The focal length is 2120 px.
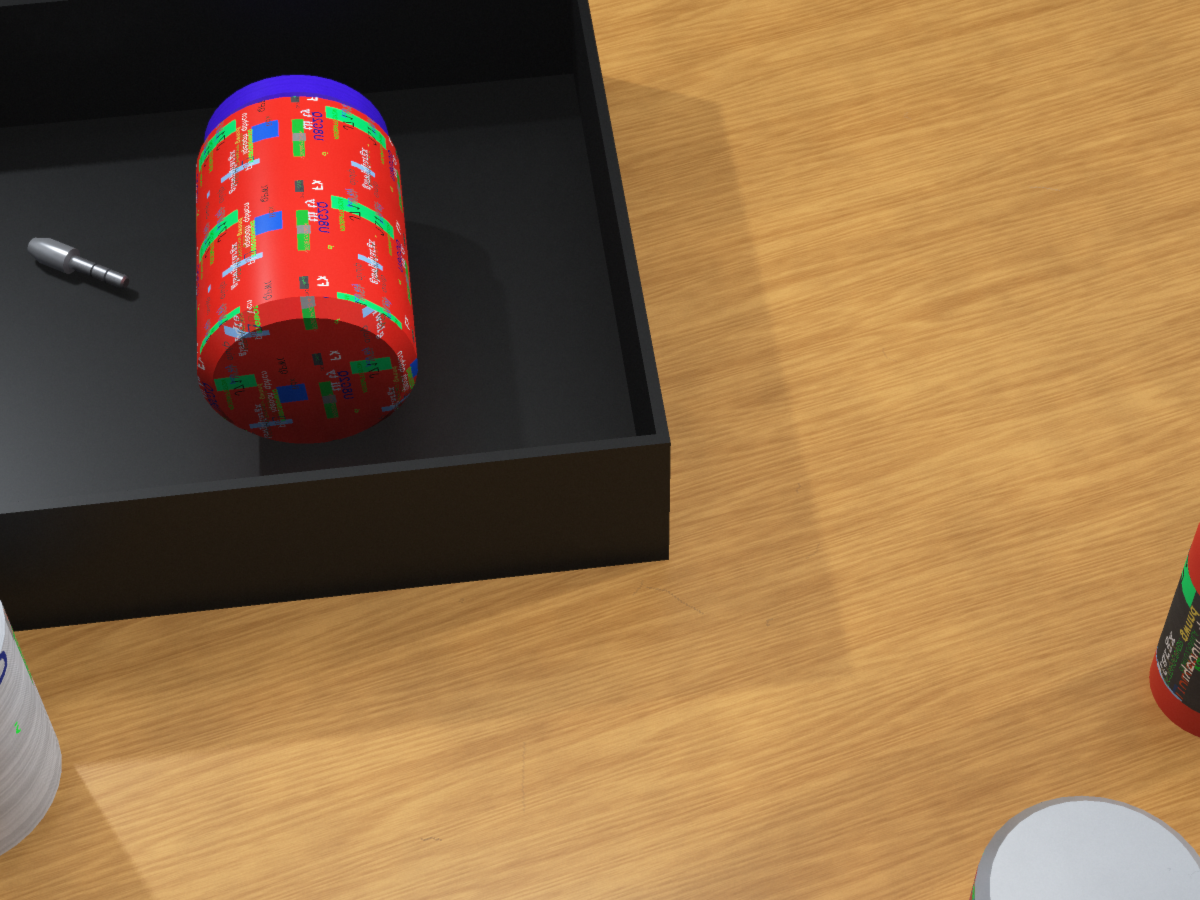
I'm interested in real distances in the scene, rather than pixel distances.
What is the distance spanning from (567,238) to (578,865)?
0.316m

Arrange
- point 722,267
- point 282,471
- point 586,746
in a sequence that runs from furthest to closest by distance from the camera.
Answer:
point 722,267 → point 282,471 → point 586,746

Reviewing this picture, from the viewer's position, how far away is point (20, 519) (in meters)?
0.787

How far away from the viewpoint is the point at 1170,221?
0.973 m

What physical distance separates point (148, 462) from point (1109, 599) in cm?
39.8

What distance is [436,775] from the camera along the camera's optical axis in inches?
31.35

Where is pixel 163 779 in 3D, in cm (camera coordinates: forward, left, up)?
(79.7, 16.4, -12.4)

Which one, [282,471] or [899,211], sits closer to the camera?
[282,471]

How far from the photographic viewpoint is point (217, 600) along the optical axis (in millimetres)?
841

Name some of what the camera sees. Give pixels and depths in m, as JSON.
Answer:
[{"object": "jar", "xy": [302, 263], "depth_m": 0.838}]

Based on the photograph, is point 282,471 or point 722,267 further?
point 722,267

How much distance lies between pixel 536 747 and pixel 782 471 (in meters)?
0.166

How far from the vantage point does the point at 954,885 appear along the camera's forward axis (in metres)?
0.764

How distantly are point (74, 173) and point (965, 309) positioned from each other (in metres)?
0.420

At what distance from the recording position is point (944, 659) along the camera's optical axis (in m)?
0.825

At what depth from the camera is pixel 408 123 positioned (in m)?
1.019

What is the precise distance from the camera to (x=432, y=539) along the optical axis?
0.828 meters

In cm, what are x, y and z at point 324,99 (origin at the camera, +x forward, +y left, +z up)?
(90.3, 11.7, 14.9)
